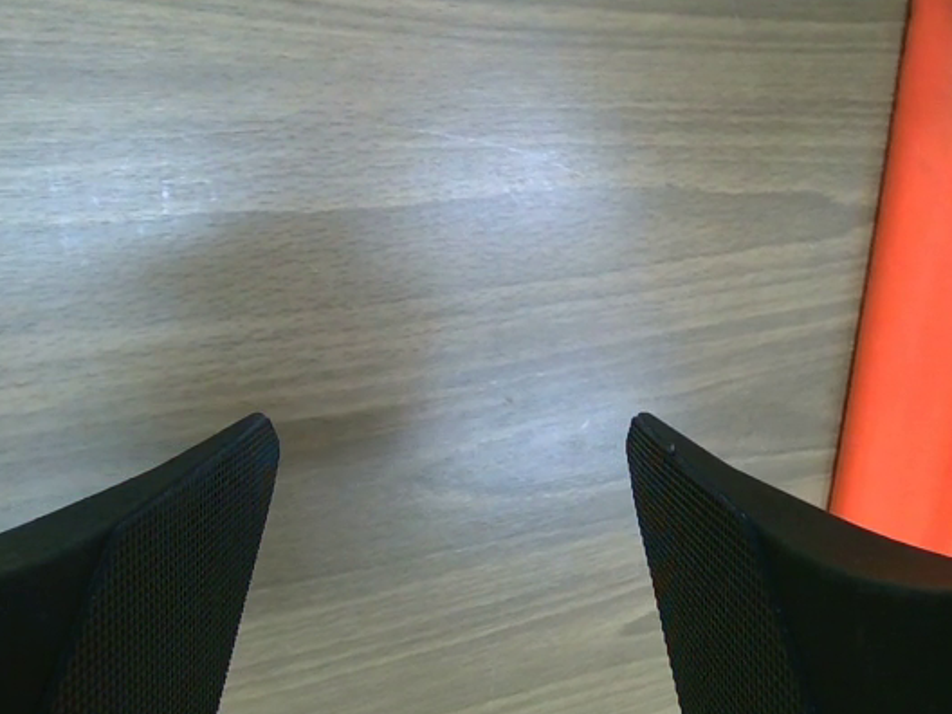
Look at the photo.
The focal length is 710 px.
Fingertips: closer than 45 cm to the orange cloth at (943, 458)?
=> Yes
